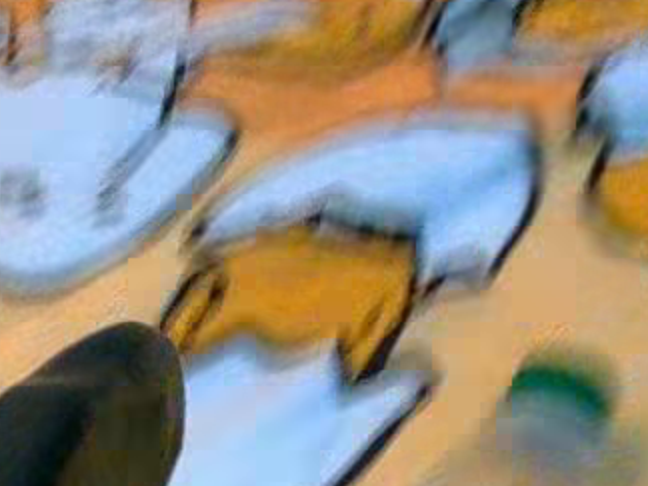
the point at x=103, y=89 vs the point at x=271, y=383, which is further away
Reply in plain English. Checking the point at x=103, y=89 against the point at x=271, y=383, the farther from the camera turns out to be the point at x=103, y=89.
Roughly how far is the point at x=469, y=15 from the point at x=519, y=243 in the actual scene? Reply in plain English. Measured in 3D, the distance from the point at x=469, y=15 to the point at x=519, y=243 is 0.220 metres.
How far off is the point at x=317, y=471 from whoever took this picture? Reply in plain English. The image puts the point at x=317, y=471 at a depth of 0.229 metres.
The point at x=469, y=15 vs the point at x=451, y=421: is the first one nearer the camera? no
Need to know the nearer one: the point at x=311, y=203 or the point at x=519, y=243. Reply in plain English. Looking at the point at x=311, y=203 and the point at x=519, y=243, what sits nearer the lens is the point at x=519, y=243.
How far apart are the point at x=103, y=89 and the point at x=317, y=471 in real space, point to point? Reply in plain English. The point at x=103, y=89 and the point at x=317, y=471 sit about 0.328 metres from each other.
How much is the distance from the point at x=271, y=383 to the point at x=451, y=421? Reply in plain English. The real-world distance between the point at x=271, y=383 and the point at x=451, y=421 is approximately 0.062 metres.
